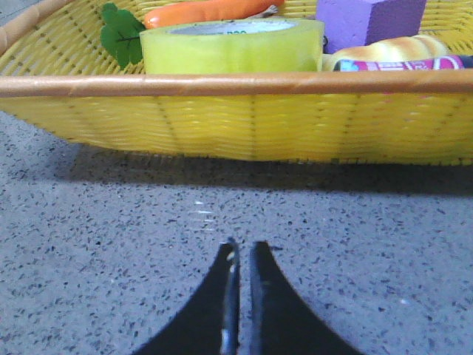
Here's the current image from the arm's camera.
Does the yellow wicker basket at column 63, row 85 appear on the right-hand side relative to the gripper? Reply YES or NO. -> NO
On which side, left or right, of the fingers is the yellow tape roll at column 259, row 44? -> right
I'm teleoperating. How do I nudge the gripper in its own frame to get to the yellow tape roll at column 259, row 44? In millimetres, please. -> right 11 mm; up 66 mm; forward 96 mm
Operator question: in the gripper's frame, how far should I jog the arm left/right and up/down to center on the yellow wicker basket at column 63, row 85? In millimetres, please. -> left 79 mm; up 49 mm
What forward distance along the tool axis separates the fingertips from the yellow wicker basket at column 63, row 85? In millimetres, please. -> 69 mm
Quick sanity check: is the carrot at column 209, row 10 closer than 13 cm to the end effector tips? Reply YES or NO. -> NO
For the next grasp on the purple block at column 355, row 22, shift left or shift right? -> right
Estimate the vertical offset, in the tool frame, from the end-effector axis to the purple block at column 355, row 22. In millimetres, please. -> up 78 mm
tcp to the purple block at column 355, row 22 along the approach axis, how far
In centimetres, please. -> 20.2 cm
